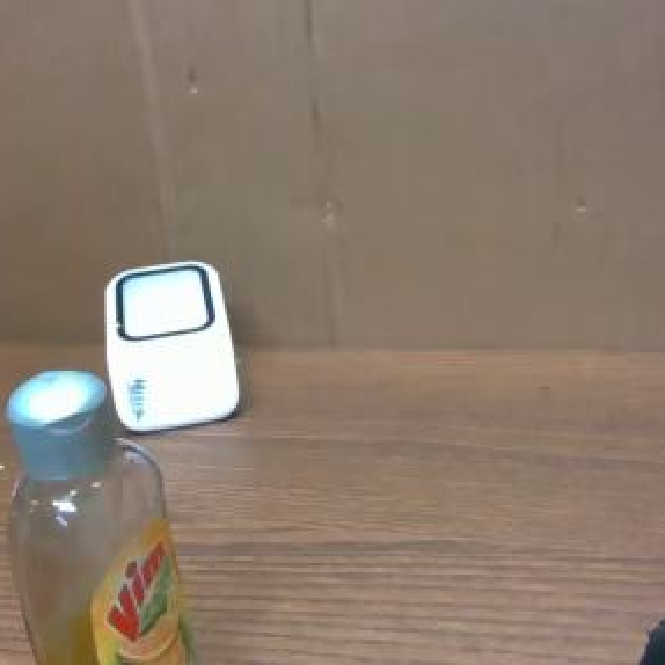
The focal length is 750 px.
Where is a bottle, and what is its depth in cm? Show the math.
Location: (96, 575)
Edges: (18, 602), (174, 568)
Size in the image = √((174 − 18)² + (602 − 568)²) = 160 px
Physical size ≈ 5.2 cm
Distance from the camera = focal length × physical size ÷ size in the image = 750 × 5.2 ÷ 160 = 24.4 cm
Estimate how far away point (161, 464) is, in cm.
50.6
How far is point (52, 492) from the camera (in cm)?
23.3
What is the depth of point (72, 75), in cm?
62.6
